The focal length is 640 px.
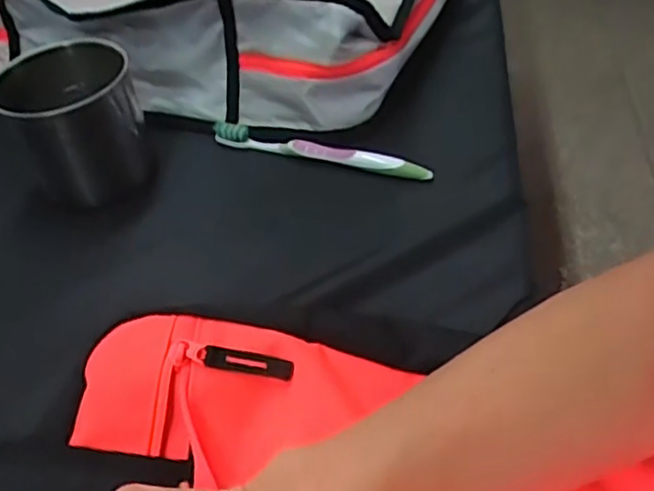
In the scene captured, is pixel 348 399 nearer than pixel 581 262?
Yes

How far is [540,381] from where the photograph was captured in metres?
0.274

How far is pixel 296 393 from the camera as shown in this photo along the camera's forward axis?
32.0 cm

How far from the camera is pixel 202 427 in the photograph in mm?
308

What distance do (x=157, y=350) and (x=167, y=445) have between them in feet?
0.153

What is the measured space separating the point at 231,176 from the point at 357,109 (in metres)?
0.119

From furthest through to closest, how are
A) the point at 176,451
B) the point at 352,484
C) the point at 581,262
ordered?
the point at 581,262
the point at 176,451
the point at 352,484

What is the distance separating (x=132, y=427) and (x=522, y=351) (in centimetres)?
18.7

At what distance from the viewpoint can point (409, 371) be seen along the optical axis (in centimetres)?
35.3

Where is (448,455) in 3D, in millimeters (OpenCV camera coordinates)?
(49, 85, 260)

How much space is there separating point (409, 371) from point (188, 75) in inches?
13.96

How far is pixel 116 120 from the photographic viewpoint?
0.503m

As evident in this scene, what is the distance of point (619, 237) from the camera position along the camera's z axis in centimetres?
153.2

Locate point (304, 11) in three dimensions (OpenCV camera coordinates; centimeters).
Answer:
(-1.8, -18.4, 50.4)

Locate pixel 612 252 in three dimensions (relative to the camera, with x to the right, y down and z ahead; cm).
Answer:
(67.0, 1.6, 150.8)

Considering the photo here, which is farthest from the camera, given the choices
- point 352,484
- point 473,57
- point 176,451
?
point 473,57

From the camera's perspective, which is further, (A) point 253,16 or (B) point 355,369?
(A) point 253,16

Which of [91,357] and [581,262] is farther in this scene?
[581,262]

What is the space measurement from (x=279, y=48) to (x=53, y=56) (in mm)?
175

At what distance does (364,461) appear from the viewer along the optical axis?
0.850 ft

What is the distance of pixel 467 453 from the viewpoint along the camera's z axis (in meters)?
0.263

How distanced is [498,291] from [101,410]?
25.1 cm

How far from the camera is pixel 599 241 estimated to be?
1.511 m
